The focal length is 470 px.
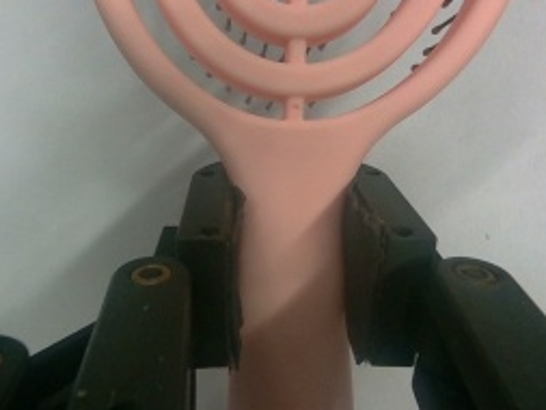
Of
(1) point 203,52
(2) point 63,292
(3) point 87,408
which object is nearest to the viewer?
(3) point 87,408

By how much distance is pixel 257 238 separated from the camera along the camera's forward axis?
0.079m

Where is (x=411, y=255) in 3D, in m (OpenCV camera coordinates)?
(0.020, 0.007, 0.072)

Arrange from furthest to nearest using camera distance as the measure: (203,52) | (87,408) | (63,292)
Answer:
(63,292), (203,52), (87,408)

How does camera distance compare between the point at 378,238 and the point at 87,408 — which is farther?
the point at 378,238

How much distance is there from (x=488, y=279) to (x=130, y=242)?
0.323 ft

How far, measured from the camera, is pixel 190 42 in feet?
0.222

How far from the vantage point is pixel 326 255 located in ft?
0.268

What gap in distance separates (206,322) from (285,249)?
0.018 meters

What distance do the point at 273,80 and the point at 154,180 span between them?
0.079 metres

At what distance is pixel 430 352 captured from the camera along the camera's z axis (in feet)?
0.233

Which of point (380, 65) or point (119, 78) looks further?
point (119, 78)

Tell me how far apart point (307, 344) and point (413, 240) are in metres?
0.027

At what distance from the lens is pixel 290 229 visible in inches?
3.10

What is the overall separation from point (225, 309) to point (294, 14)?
0.046m

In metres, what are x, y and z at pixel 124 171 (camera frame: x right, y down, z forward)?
(-0.045, -0.010, 0.139)

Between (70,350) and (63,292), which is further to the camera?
(63,292)

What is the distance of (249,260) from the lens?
80 mm

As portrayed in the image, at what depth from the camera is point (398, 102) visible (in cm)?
7.5

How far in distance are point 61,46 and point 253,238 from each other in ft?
0.359

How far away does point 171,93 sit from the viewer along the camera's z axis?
0.234ft

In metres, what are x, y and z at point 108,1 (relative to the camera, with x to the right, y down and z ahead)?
(-0.024, -0.029, 0.065)

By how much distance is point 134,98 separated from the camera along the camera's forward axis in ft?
0.469
